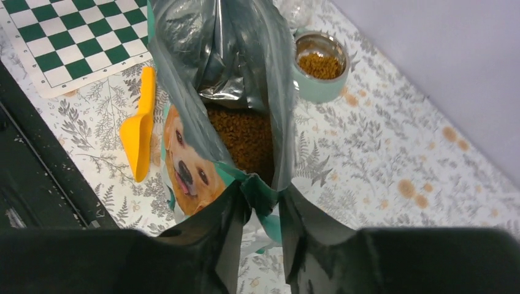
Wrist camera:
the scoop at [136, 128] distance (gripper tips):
0.347 meters
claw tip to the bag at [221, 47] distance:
0.103 meters
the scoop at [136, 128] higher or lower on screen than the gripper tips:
higher
